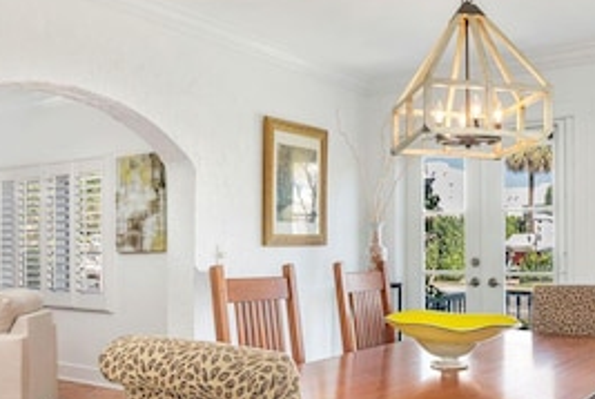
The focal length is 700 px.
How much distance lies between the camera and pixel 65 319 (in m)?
6.40

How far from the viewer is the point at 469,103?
2206mm

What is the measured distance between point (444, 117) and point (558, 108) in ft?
8.34

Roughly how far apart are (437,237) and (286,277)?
7.94ft

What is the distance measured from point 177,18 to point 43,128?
3213 millimetres

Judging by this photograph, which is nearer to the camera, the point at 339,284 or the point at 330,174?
the point at 339,284

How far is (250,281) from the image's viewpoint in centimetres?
280

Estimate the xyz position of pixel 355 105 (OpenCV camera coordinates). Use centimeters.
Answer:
(46, -70, 531)

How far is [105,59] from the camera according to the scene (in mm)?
3578

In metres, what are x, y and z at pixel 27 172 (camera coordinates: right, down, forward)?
(-2.42, -0.23, 6.73)

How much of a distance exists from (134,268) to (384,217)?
7.05 feet

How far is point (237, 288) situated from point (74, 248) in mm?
3986

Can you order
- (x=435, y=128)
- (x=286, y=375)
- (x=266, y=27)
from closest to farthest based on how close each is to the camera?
(x=286, y=375), (x=435, y=128), (x=266, y=27)

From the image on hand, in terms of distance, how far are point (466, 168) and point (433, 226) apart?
1.66ft

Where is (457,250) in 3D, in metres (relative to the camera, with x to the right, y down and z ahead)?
(1.17, 0.37, 4.93)

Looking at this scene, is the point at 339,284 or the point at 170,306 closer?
the point at 339,284

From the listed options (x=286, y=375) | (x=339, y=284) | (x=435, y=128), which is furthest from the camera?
(x=339, y=284)

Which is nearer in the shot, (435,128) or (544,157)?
(435,128)

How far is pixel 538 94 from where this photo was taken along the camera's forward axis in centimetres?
232

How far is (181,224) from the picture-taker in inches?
160

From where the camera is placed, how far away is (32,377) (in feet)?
15.3

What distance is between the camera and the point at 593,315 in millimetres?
3155

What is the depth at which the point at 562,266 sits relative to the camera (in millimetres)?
4305
